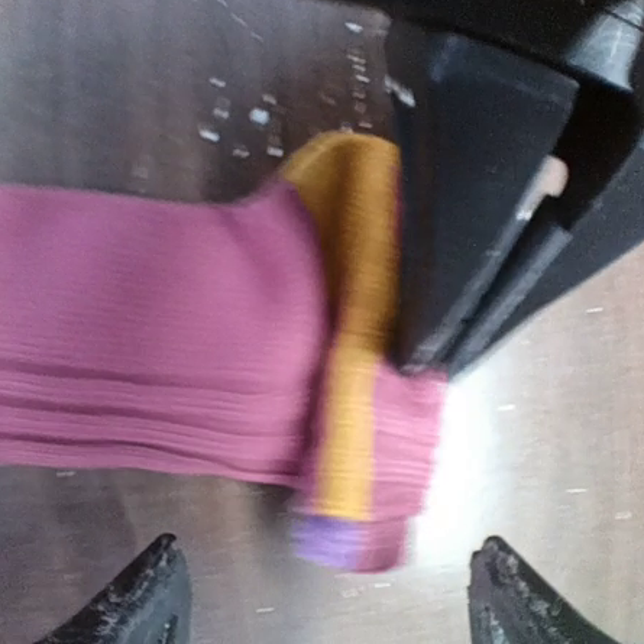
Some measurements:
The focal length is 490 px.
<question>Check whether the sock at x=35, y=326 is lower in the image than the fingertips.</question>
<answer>No.</answer>
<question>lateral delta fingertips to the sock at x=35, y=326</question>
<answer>2.9 in left, more or less.</answer>
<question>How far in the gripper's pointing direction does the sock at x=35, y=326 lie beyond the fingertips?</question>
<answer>Close to 1.2 in.</answer>
